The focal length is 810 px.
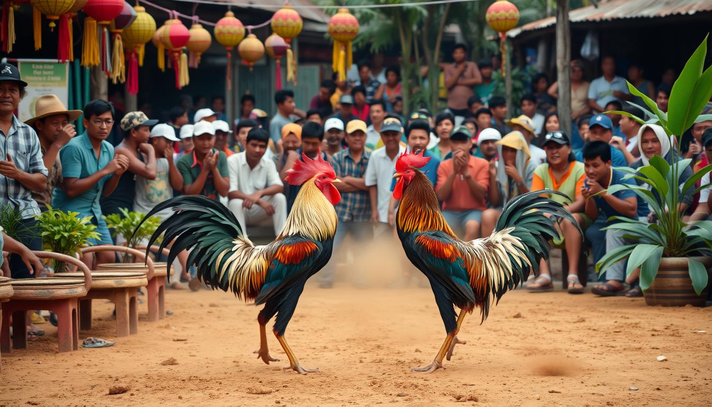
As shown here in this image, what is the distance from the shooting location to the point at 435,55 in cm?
1606

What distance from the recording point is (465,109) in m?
14.7

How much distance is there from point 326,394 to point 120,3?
592 cm

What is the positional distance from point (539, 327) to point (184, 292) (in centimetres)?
486

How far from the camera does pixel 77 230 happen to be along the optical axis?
7.05 m

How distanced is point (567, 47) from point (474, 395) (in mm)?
8223

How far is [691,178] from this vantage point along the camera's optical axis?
8.09m

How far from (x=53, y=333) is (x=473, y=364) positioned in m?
3.87

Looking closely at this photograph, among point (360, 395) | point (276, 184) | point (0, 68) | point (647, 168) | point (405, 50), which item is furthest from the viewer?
point (405, 50)

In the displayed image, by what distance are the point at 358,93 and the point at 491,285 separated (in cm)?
790

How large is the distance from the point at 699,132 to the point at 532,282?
268cm

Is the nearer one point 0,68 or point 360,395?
point 360,395

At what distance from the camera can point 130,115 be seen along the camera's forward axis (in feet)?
30.8

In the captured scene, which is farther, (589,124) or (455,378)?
(589,124)

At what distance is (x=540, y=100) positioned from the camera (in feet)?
45.3

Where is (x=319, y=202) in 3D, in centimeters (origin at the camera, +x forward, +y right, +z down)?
(605, -27, -1)

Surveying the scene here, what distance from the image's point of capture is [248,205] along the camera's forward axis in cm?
1075

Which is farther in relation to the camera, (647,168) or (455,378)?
(647,168)

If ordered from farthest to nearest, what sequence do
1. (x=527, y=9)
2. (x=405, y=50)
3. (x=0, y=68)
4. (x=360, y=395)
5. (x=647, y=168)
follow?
(x=527, y=9) → (x=405, y=50) → (x=647, y=168) → (x=0, y=68) → (x=360, y=395)

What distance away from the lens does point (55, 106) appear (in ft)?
25.4

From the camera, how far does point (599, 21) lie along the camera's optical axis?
542 inches

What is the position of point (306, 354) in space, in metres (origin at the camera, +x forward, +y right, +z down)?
(6.61, -0.41, 1.23)

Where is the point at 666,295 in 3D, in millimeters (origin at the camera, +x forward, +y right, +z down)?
(8242, 3167, 938)
